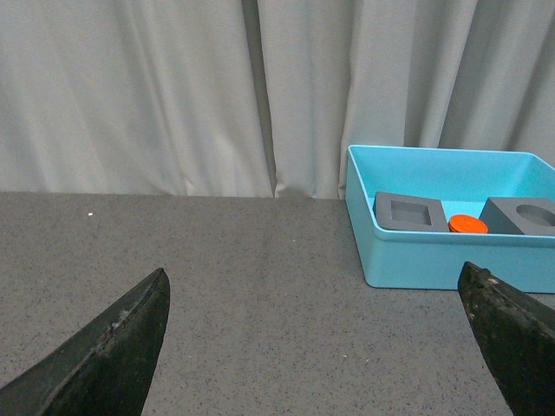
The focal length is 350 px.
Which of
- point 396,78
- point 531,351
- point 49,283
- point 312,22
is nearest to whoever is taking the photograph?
point 531,351

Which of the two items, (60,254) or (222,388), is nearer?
(222,388)

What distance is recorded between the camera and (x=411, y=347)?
1.267 feet

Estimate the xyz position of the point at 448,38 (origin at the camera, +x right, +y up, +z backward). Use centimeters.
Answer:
(24.7, 25.2, -49.3)

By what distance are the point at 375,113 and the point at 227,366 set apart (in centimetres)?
42.9

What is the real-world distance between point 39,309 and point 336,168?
0.491 metres

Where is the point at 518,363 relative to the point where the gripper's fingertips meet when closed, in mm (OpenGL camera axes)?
(44, -16, 24)

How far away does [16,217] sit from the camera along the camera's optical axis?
0.574 meters

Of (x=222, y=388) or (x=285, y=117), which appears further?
(x=285, y=117)

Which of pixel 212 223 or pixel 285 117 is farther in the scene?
pixel 212 223

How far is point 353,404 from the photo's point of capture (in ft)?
1.095

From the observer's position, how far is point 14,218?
57.1 cm

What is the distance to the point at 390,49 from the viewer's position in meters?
0.492

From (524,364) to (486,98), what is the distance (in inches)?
23.76

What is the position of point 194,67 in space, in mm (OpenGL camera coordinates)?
(-125, 221, -521)

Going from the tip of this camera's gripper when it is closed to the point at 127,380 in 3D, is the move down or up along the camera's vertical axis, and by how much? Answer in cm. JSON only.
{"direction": "down", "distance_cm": 1.8}

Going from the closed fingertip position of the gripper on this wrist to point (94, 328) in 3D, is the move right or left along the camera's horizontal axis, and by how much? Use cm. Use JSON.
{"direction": "left", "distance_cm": 4.9}

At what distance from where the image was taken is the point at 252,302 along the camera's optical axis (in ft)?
1.434

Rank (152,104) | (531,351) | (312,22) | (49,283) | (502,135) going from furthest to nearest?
(502,135)
(152,104)
(312,22)
(49,283)
(531,351)

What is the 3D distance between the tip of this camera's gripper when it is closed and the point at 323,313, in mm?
342

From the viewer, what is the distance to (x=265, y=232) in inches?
21.89

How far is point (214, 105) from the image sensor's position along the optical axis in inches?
21.84

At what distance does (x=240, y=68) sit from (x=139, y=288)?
48.4 centimetres

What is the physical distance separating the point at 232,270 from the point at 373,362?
8.48 inches

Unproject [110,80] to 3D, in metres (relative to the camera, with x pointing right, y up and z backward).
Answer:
(-0.254, 0.203, -0.523)

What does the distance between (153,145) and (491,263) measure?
21.15 inches

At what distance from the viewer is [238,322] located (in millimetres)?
410
